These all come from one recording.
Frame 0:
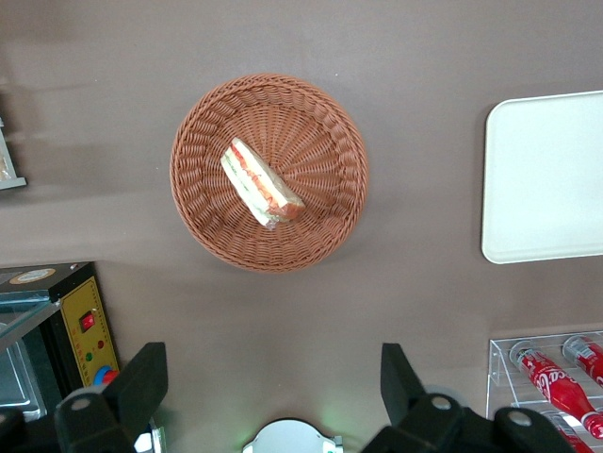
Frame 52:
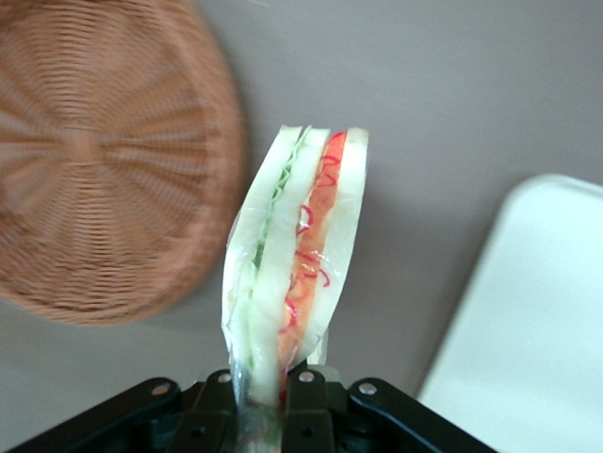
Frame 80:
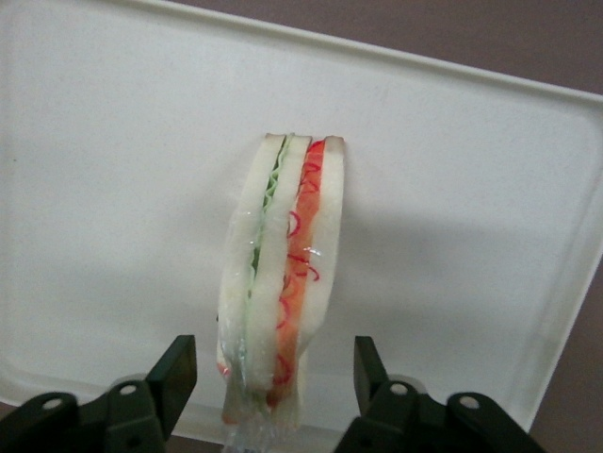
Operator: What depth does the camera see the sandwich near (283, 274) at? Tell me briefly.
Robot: Approximately 14.7 cm.
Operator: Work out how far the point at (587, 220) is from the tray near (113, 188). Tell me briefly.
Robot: ~28.9 cm
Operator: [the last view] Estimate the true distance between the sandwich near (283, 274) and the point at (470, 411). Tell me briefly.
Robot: My estimate is 7.9 cm.
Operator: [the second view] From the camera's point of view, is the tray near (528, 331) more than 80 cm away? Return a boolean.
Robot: False
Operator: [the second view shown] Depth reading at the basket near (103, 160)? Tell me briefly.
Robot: Approximately 30.7 cm.
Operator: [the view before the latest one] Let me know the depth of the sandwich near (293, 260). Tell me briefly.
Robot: It's 12.7 cm away.
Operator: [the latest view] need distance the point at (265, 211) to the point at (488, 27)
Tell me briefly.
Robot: 16.1 cm or so.
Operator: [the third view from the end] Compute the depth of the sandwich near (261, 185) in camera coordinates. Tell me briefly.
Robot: Close to 49.8 cm.
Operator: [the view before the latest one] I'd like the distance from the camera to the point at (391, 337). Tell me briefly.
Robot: 32.8 cm or so.
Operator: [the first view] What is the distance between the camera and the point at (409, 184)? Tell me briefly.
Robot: Around 59.4 cm.
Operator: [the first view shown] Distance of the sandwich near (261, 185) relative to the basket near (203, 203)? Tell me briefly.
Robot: My estimate is 13.5 cm.
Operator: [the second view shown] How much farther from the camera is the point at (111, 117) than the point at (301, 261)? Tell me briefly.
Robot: Depth difference is 16.9 cm.
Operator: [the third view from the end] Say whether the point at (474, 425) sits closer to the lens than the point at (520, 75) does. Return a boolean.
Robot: True
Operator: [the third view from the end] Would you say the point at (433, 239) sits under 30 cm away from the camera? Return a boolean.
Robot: False
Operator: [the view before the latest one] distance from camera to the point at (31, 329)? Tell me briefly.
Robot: Roughly 38.2 cm from the viewpoint.
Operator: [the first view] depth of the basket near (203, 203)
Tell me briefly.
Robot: It's roughly 58.3 cm from the lens.
